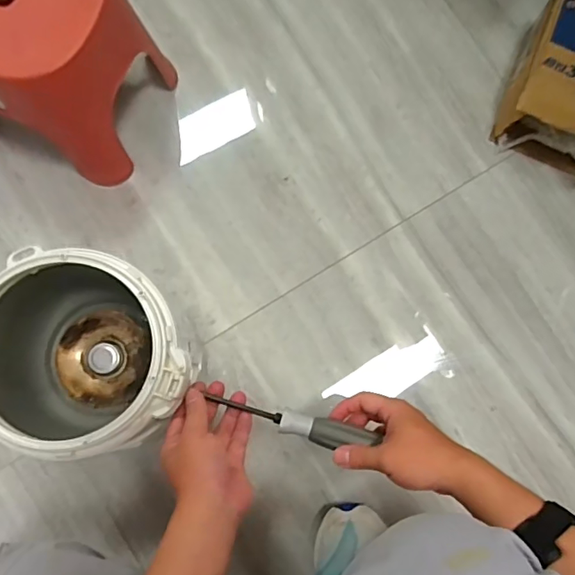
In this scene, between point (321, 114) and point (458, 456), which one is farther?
point (321, 114)

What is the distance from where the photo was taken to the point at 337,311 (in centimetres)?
71.8

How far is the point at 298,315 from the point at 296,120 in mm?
288

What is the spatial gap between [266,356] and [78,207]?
327 mm

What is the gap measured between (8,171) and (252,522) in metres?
0.57

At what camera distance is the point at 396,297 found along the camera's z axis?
720 mm

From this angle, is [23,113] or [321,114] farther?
[321,114]

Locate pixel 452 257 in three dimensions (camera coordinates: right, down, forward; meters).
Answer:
(0.241, -0.043, 0.732)

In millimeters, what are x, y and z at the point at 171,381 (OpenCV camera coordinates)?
(-112, 93, 510)

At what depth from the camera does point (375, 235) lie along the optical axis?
0.74 metres

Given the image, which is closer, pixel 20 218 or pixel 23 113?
pixel 23 113

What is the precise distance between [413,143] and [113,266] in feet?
1.57

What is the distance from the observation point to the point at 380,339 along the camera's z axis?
0.71 metres

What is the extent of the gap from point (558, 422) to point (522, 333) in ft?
0.45

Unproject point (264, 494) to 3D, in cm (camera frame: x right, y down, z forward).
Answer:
(-2.8, 27.2, 65.8)

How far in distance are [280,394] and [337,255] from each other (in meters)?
0.21

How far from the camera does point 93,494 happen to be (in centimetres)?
65.9

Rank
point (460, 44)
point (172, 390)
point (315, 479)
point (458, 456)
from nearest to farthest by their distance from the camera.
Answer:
point (458, 456) < point (172, 390) < point (315, 479) < point (460, 44)

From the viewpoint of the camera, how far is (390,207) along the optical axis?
747mm

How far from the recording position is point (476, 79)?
2.647 feet

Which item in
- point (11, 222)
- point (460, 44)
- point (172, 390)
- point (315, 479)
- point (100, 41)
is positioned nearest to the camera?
point (172, 390)

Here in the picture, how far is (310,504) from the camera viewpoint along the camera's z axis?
65.7 cm

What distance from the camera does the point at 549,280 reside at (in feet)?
2.40
